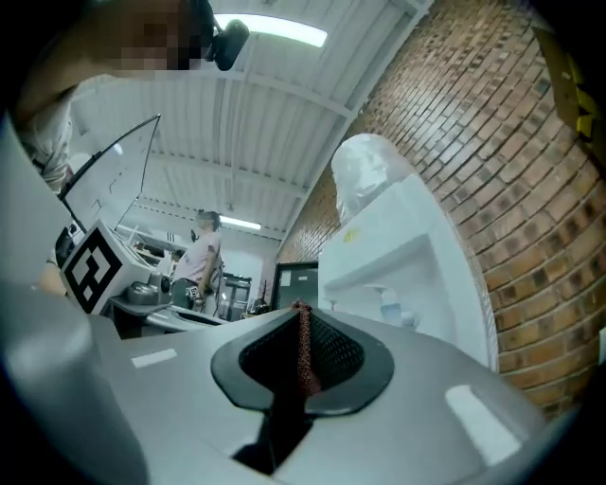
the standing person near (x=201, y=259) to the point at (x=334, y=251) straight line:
127 cm
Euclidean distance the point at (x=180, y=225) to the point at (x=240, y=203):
199 cm
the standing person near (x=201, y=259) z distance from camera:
109 cm
